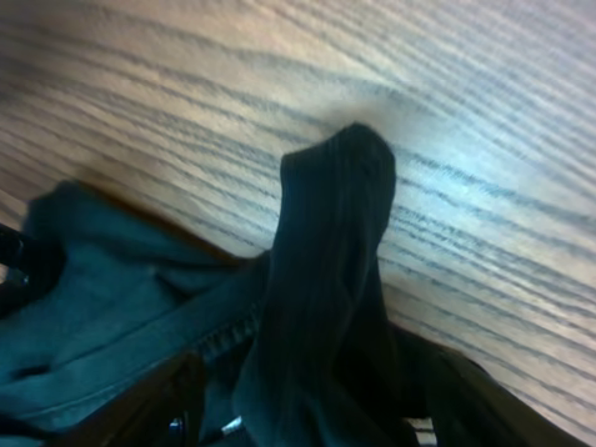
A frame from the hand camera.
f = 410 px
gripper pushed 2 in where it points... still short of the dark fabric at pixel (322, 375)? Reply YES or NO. NO
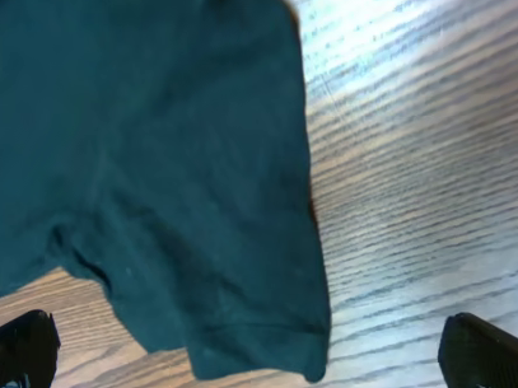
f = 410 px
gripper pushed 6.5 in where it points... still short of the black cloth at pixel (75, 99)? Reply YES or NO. NO
